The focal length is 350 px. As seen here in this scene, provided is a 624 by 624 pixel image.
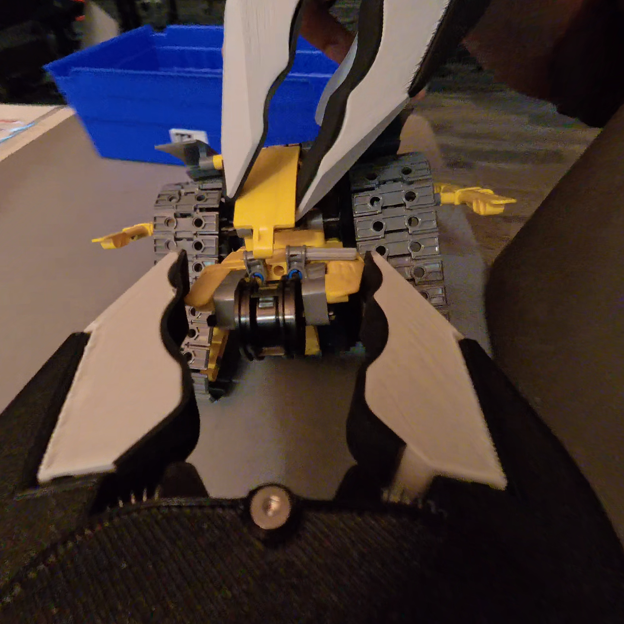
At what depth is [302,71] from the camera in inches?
18.04

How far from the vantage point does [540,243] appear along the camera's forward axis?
0.760 ft

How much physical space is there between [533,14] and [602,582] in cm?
31.6

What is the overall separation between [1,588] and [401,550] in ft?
0.177

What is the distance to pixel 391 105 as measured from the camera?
0.417 ft

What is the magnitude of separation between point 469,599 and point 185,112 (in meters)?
0.400

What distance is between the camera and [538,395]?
0.677 ft

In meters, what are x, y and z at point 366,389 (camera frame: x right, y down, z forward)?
(0.011, 0.016, 0.079)

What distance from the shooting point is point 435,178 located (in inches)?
15.57

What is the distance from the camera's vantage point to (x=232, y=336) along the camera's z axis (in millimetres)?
220

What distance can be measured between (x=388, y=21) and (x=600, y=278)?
0.519 feet

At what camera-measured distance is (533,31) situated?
9.69 inches

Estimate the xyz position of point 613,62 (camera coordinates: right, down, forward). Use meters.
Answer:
(0.211, -0.179, 0.258)

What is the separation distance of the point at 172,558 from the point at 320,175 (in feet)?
0.393

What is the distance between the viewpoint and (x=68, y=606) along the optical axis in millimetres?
42

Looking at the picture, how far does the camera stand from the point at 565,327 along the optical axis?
7.90 inches

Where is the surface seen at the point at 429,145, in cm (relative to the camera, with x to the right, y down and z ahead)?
(14.4, -21.5, 44.4)
